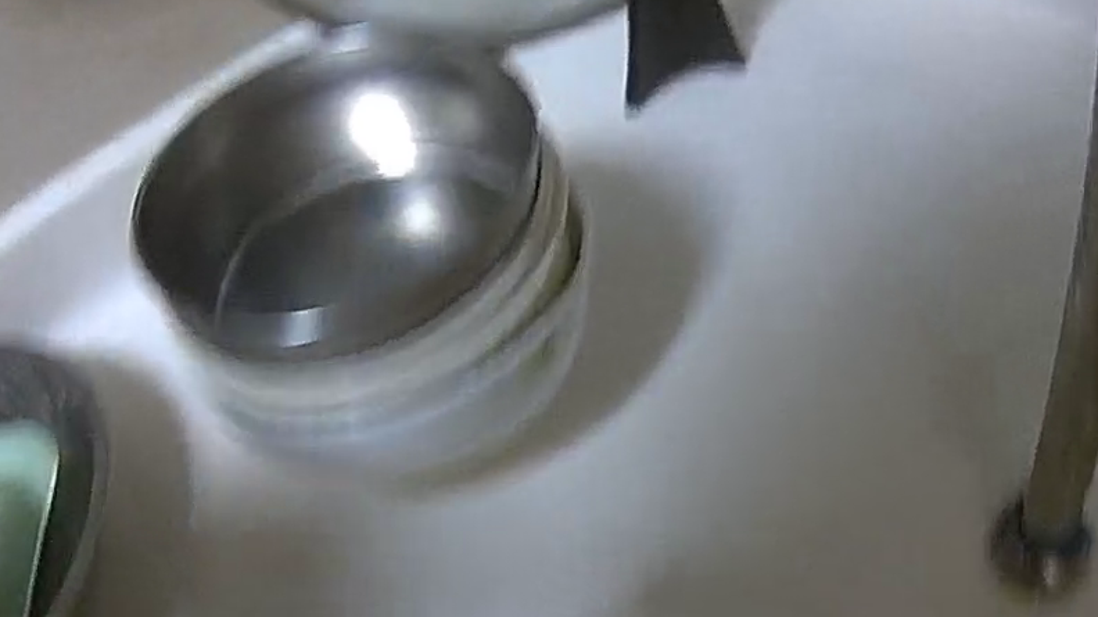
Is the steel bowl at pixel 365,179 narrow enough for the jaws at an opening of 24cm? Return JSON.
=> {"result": true}
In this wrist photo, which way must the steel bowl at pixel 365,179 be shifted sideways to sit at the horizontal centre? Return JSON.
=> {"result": "right"}
